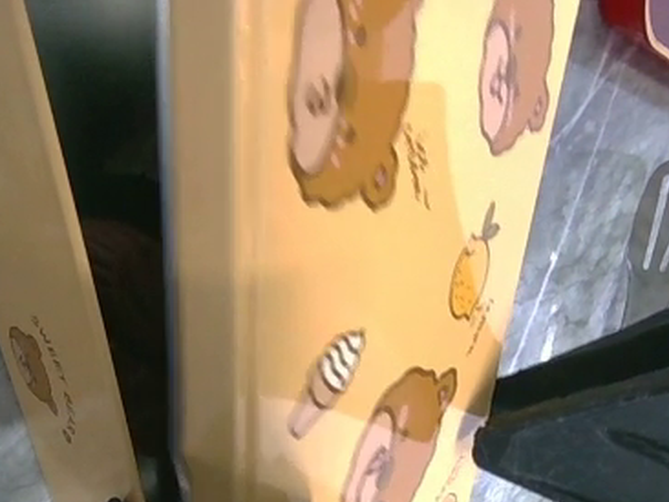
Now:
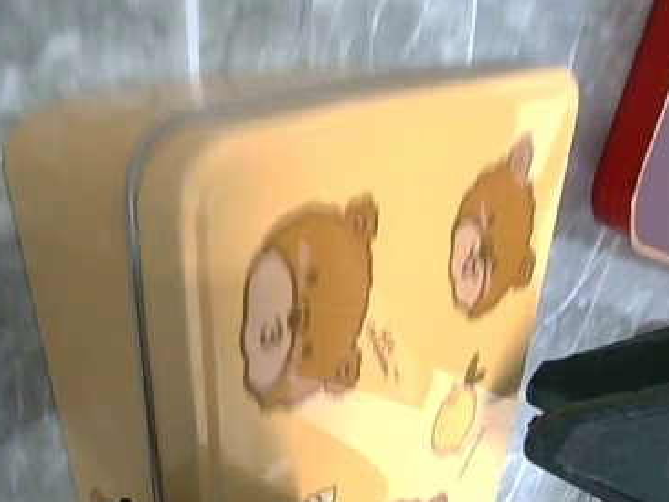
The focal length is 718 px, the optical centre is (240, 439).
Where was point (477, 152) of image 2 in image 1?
out of view
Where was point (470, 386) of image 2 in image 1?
moved
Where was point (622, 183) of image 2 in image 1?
out of view
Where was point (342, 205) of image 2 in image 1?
out of view
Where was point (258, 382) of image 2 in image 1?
moved
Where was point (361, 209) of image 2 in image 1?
out of view
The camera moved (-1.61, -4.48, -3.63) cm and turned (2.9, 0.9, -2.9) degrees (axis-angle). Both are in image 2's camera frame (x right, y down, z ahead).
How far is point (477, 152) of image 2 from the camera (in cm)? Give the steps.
In image 1: out of view, so can't triangulate
Depth by eye ~ 14.6 cm
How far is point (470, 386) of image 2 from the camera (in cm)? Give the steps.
In image 1: it moved, so can't triangulate
Depth by eye ~ 18.3 cm
